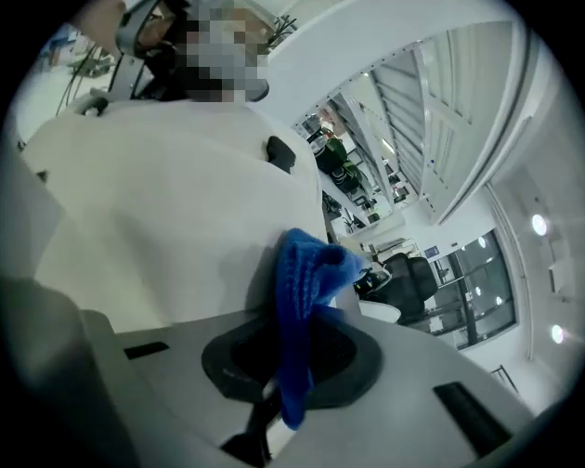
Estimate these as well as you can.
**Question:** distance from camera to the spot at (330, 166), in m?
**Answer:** It's 1.064 meters away.

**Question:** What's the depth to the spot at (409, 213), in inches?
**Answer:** Maybe 159.9 inches.

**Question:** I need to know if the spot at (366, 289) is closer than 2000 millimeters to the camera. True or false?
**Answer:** True.

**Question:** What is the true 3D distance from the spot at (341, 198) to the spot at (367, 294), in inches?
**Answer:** Somewhere around 34.7 inches.

